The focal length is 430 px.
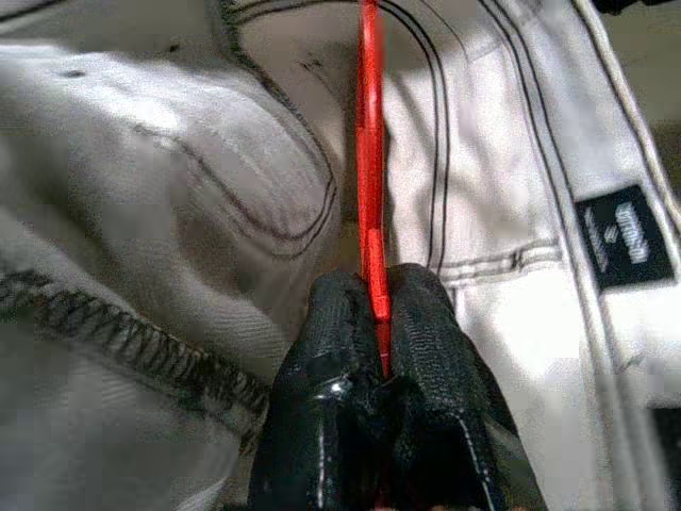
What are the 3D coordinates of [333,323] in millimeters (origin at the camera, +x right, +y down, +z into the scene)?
(-1, 10, 63)

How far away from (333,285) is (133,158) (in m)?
0.046

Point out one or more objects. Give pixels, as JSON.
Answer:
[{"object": "thin red hanger", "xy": [369, 193]}]

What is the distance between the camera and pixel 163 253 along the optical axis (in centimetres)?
8.0

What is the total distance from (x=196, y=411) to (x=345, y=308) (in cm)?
3.4

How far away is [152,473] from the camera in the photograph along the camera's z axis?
71 mm

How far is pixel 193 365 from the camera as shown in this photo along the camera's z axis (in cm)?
7.4

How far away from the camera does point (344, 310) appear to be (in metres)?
0.065

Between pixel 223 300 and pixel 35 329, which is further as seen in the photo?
pixel 223 300

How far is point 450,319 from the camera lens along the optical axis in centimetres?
6.8

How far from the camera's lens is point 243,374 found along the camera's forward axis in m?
0.081

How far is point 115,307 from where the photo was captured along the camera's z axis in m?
0.069

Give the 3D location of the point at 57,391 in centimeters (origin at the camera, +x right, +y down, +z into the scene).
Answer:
(-4.1, 2.1, 6.4)

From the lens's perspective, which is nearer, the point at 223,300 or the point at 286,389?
the point at 286,389

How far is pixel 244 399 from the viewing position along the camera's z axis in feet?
0.265

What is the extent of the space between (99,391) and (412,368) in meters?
0.048
